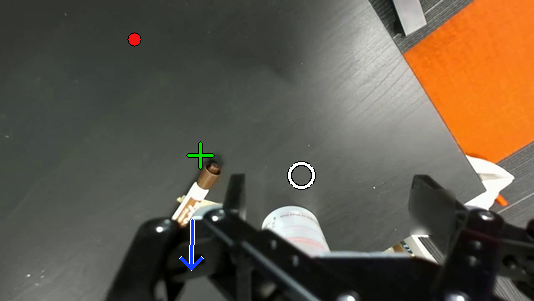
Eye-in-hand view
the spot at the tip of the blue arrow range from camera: 11.4 cm
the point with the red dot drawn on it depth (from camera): 26.5 cm
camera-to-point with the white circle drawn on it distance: 33.2 cm
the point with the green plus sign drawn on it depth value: 31.7 cm
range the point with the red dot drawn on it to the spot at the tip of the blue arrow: 22.4 cm
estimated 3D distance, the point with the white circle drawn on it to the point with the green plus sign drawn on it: 11.0 cm
